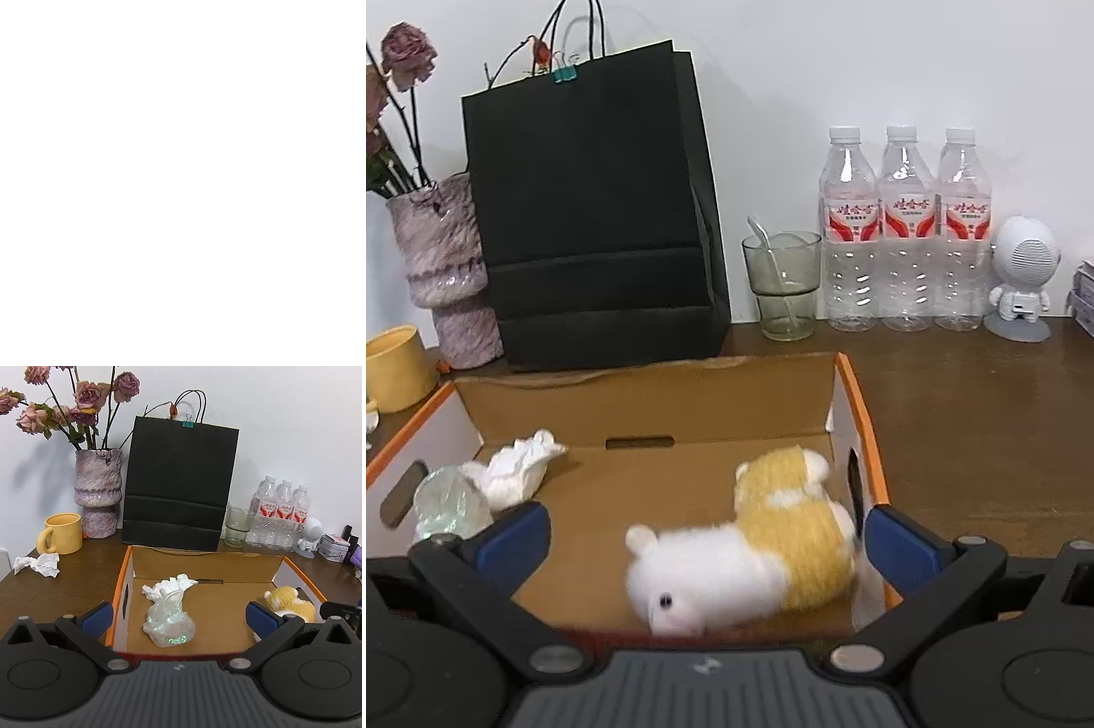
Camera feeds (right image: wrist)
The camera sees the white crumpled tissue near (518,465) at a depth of 35 centimeters.
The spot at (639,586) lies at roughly 24 centimeters from the camera.
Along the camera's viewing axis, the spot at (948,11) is 43 centimeters out.
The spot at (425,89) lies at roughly 54 centimeters from the camera.
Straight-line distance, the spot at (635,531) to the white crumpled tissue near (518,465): 14 centimeters.
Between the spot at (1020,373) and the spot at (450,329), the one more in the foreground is the spot at (1020,373).
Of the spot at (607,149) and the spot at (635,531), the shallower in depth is the spot at (635,531).
